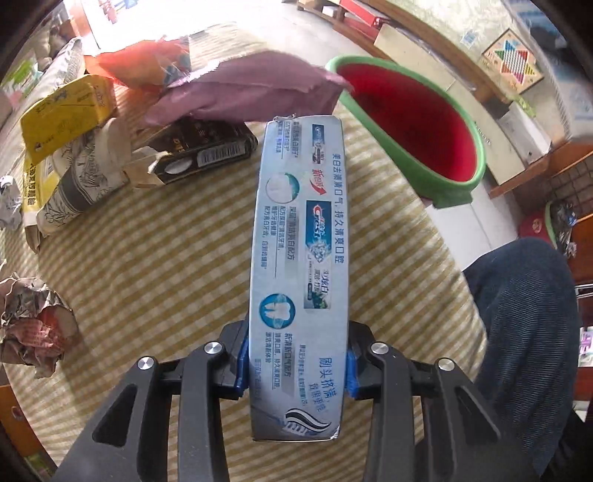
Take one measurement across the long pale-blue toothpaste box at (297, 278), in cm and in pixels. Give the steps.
Actual size ≈ 3.8 cm
Opposite edges: (250, 278), (348, 278)
Apparent size = 348 − 250 = 98 px
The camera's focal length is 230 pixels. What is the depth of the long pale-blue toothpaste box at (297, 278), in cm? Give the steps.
Depth = focal length × actual size / apparent size = 230 × 3.8 / 98 = 8.9 cm
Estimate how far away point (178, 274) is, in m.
0.123
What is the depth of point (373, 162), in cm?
15.6
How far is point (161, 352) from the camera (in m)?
0.111
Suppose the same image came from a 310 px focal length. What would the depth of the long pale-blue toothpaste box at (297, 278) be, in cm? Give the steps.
Depth = focal length × actual size / apparent size = 310 × 3.8 / 98 = 12.0 cm
